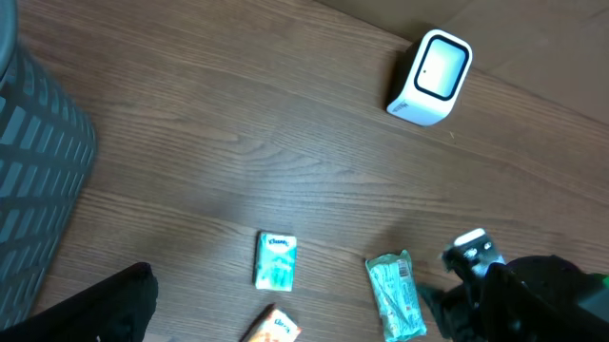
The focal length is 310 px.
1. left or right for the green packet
Right.
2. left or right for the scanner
Right.
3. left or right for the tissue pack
Left.
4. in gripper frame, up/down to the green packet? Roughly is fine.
0.29 meters down.
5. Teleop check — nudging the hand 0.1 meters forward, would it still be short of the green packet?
Yes
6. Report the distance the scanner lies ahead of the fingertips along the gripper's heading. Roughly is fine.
0.41 meters or so.
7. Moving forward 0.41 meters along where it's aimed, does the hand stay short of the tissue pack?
No
